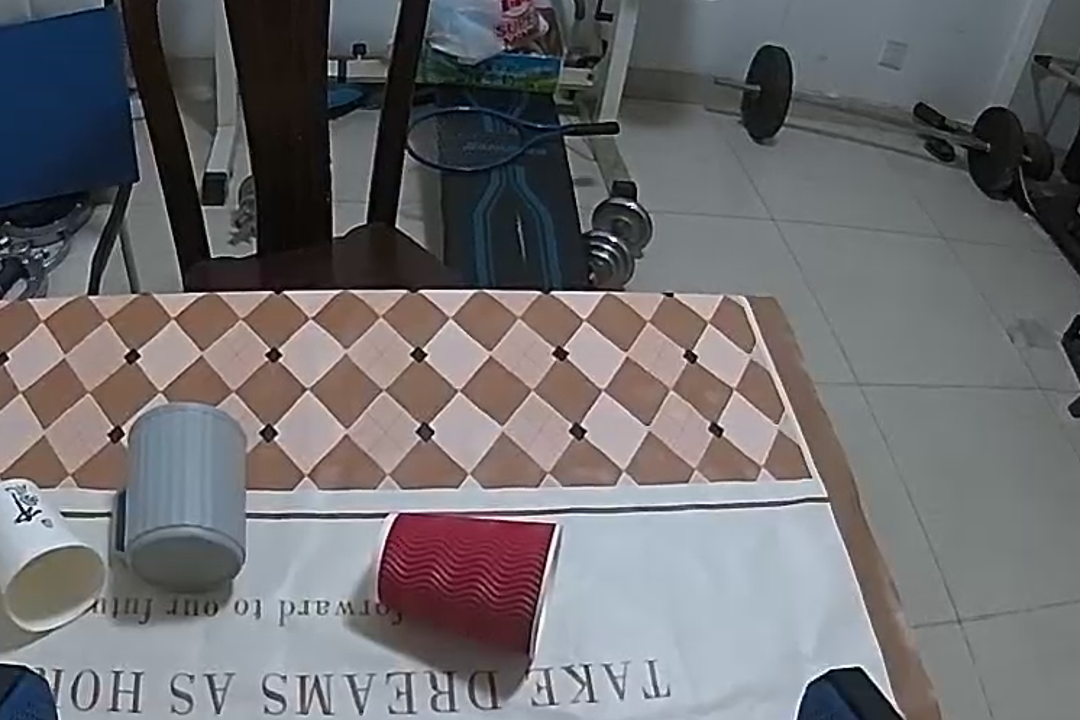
With zero at the image's left edge, would a horizontal ruler reading at the grey ribbed mug exceed one at the red ribbed paper cup at pixel [469, 577]?
no
If a scanner bar swept this photo starting at its right side, which would it pass over sooner, the red ribbed paper cup at pixel [469, 577] or the grey ribbed mug?
the red ribbed paper cup
Sharing only one half of the picture, right or left, which half would mostly show the white paper cup at pixel [35, 555]?
left
If the photo were rotated a quarter turn counterclockwise, would the white paper cup at pixel [35, 555] end up nearer the bottom or top?
bottom
